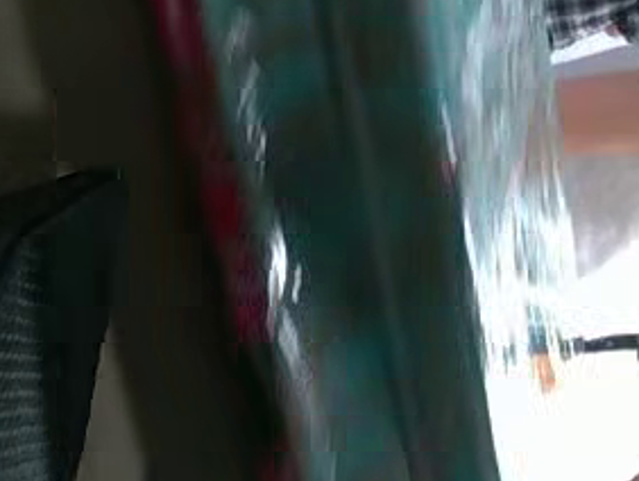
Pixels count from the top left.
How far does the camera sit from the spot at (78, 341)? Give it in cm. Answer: Maybe 8.5 cm.
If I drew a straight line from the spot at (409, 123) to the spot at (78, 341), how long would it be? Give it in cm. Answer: About 3.7 cm, straight-line.
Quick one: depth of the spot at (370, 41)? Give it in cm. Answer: The camera is 7.2 cm from the spot at (370, 41).
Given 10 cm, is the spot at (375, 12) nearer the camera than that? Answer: yep
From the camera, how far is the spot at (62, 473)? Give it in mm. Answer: It's 83 mm away.
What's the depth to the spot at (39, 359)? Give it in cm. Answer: 7.8 cm or so.
